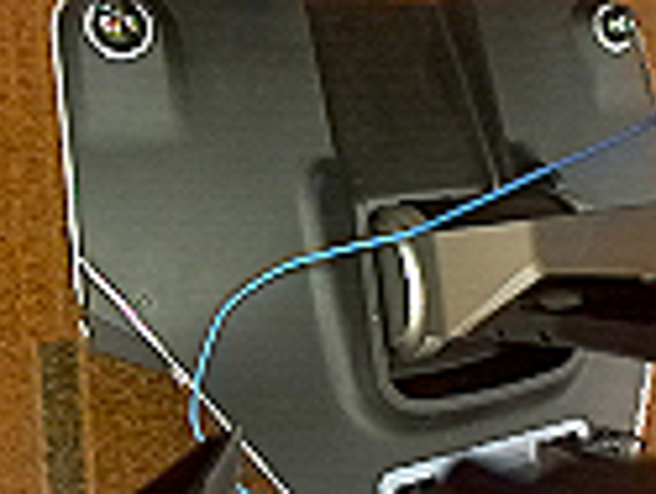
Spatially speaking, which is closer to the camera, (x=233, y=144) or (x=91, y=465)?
(x=233, y=144)

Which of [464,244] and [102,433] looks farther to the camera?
[102,433]

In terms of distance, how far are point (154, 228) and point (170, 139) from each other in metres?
0.080

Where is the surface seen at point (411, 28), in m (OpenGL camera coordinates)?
(0.094, 0.246, -0.542)

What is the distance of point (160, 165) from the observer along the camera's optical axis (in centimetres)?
39.8

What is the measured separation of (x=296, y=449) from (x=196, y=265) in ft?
0.554

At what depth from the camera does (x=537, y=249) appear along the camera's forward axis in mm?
268

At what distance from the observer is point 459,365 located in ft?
1.523

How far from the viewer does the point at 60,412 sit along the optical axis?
62.6 centimetres

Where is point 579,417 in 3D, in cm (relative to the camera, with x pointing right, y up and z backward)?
(24.5, -16.6, -47.3)

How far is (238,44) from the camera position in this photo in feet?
1.431

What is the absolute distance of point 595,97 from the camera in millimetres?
553

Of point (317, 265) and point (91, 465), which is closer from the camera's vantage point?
point (317, 265)

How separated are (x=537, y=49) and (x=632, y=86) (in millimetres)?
130

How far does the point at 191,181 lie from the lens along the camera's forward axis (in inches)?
15.80

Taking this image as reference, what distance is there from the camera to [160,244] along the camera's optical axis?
0.385m

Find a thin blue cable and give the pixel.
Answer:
(301, 265)

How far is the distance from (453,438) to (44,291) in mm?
544
